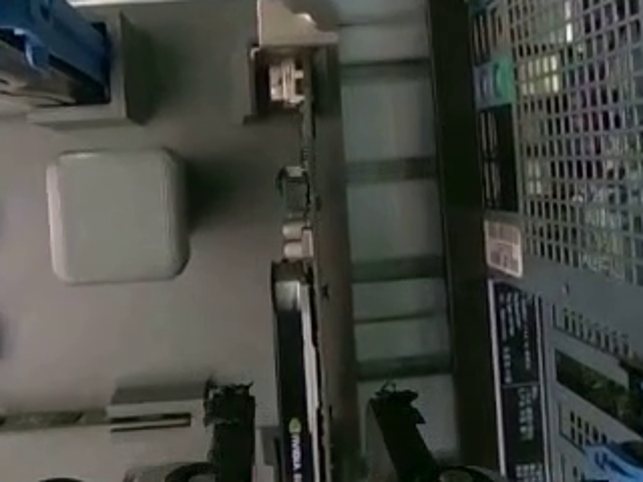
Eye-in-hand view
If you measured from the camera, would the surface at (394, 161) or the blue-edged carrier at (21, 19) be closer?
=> The closer one is the blue-edged carrier at (21, 19).
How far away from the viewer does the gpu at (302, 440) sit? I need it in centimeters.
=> Approximately 24.1 cm.
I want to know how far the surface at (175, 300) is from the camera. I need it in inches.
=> Depth: 12.1 in.
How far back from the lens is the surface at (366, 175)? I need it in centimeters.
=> I'd estimate 31.5 cm.
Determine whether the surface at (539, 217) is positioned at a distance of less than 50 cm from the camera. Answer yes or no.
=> Yes.
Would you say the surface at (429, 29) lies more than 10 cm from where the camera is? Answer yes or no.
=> Yes.
